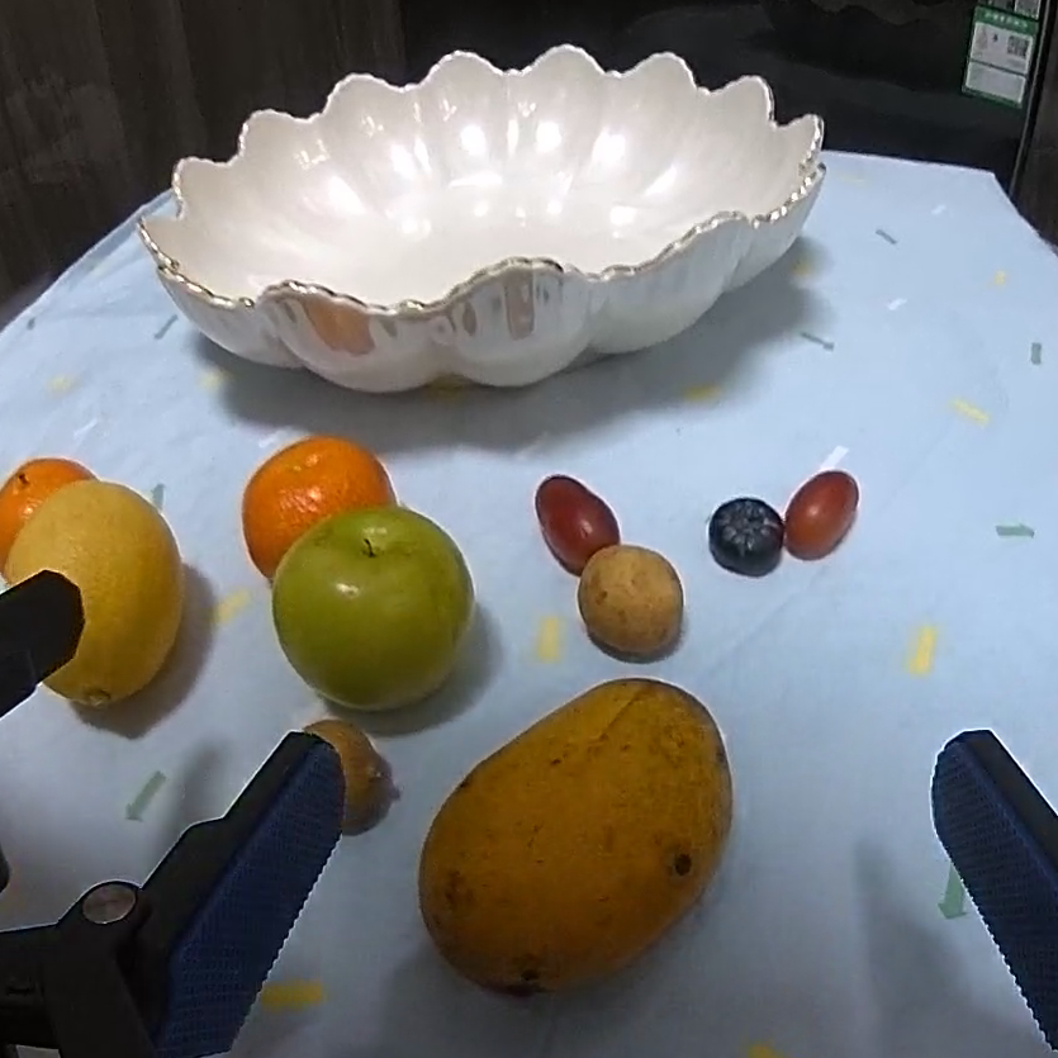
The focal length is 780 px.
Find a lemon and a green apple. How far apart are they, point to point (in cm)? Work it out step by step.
Lemon: at (101, 534), depth ~ 16.2 cm
Green apple: at (375, 586), depth ~ 16.0 cm
Difference across the image ~ 7.8 cm
Depth difference = 16.2 - 16.0 = 0.2 cm
Total distance = sqrt(difference across the image**2 + depth difference**2) = sqrt(7.8**2 + 0.2**2) = 7.8 cm
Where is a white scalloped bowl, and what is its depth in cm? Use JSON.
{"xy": [482, 226], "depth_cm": 36.2}
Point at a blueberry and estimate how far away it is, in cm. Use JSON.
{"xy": [741, 529], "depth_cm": 21.1}
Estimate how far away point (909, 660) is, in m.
0.190
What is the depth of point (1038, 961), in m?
0.073
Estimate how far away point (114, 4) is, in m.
0.419
